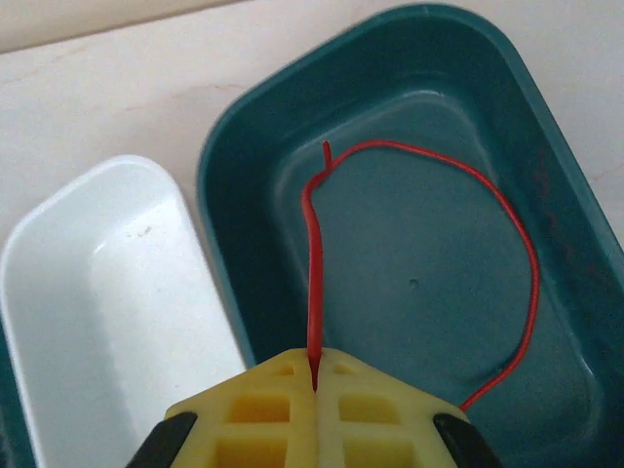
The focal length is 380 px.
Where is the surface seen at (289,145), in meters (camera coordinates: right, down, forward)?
(-0.013, -0.055, 0.240)

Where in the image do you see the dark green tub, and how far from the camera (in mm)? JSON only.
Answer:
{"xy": [419, 245], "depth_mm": 223}

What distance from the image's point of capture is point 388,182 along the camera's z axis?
9.08 inches

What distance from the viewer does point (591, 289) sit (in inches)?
6.40

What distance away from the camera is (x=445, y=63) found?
19.3 centimetres

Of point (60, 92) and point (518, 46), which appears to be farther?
point (60, 92)

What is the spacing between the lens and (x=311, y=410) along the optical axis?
64 millimetres

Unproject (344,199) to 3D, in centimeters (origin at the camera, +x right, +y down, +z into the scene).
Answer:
(2.2, -2.2, 24.0)

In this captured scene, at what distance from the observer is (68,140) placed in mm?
338

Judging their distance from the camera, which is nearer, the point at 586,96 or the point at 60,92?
the point at 586,96

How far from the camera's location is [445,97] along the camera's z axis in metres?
0.22

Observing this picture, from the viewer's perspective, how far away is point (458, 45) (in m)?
0.17

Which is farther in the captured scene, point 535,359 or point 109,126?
point 109,126

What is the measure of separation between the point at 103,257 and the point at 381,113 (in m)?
0.24

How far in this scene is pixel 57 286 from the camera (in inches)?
11.27

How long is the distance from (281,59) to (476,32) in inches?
5.61

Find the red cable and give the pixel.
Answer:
(315,283)

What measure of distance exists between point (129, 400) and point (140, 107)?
23.1 centimetres

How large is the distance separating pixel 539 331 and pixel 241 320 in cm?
15.5
